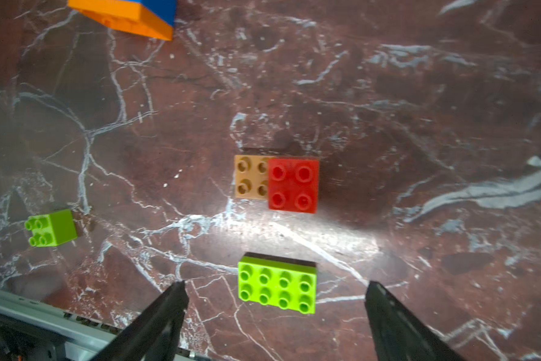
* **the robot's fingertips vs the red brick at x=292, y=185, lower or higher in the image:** lower
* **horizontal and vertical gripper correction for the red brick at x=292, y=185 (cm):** right: 1.1 / up: 2.5
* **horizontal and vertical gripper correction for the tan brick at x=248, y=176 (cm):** left: 2.1 / up: 1.7
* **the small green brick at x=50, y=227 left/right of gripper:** left
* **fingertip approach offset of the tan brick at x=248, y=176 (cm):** 7.7
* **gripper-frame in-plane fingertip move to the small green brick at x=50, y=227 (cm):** left: 22.8 / down: 5.0
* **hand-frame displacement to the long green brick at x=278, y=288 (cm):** right: 0.2 / down: 6.3 / forward: 4.8
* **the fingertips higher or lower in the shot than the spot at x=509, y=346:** higher
